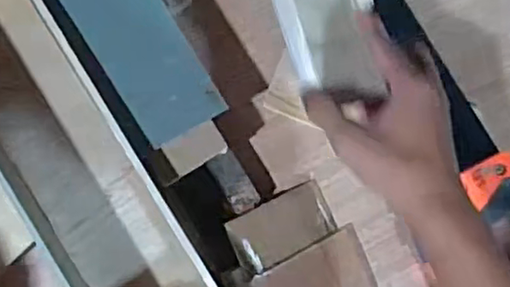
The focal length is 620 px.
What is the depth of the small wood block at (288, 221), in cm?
53.2
